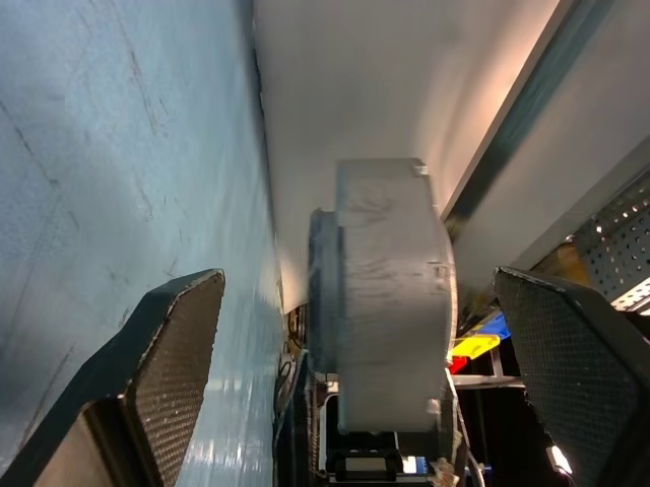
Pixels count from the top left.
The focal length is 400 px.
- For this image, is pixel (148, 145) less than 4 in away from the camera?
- no
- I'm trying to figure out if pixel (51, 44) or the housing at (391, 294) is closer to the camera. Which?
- When pixel (51, 44) and the housing at (391, 294) are compared by distance to the camera, the closer is the housing at (391, 294).
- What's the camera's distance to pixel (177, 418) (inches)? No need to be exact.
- In this image, the depth of pixel (177, 418) is roughly 3 in.
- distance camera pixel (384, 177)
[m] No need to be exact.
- The depth of pixel (384, 177) is 0.11 m.
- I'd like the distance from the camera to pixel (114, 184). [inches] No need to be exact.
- In this image, the depth of pixel (114, 184) is roughly 7 in.
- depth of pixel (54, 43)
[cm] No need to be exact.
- The depth of pixel (54, 43) is 13 cm.
